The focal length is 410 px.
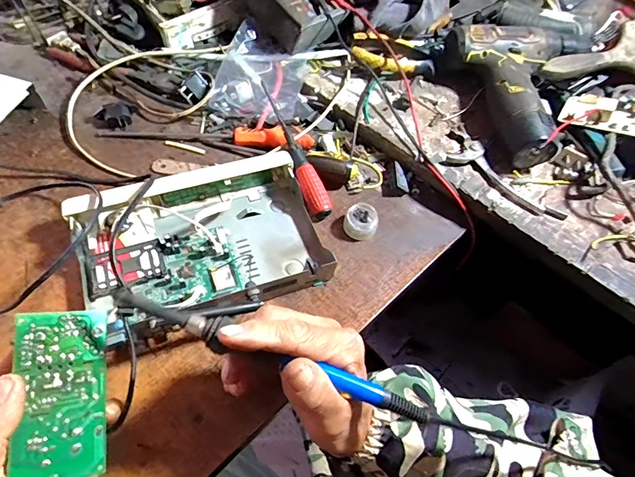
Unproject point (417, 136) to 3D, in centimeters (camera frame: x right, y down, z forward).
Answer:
(11.5, -11.7, 47.3)

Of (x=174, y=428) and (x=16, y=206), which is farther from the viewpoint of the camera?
(x=16, y=206)

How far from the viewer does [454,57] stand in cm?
51.9

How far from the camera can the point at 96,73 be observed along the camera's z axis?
1.681ft

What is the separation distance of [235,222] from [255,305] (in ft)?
0.365

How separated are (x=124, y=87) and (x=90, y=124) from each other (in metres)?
0.069

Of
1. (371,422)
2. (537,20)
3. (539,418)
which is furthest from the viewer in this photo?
(537,20)

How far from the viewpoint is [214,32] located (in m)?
0.571

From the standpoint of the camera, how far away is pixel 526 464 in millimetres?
350

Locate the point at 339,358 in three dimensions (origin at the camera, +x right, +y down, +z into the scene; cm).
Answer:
(1.4, 7.8, 26.5)

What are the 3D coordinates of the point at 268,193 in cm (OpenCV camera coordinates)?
(-5.4, -4.9, 45.3)

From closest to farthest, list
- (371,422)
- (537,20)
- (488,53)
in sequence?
(371,422), (488,53), (537,20)

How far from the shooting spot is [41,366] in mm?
253

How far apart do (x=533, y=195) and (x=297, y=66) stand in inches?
12.73

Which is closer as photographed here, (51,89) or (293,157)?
(293,157)

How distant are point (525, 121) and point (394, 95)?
0.159 metres

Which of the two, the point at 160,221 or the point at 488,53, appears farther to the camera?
the point at 488,53

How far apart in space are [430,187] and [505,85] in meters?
0.144

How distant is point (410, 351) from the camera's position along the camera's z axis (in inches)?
47.62

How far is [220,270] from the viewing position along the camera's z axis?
386 millimetres

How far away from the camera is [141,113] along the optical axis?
50.0 centimetres

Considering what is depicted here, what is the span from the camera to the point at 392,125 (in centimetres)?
48.7

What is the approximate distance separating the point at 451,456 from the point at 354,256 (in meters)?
0.195
